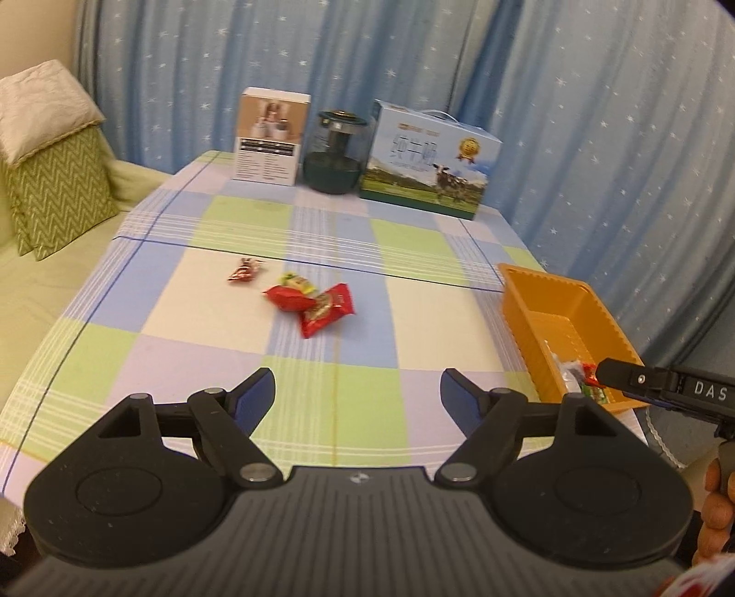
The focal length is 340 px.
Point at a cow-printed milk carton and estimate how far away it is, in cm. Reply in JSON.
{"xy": [427, 162], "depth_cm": 67.9}
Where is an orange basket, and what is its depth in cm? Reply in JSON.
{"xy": [560, 312], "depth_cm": 53.8}
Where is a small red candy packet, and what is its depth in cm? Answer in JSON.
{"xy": [289, 299], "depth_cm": 38.3}
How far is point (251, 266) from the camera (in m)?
0.438
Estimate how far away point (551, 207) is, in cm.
89.0
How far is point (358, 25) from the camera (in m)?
0.725
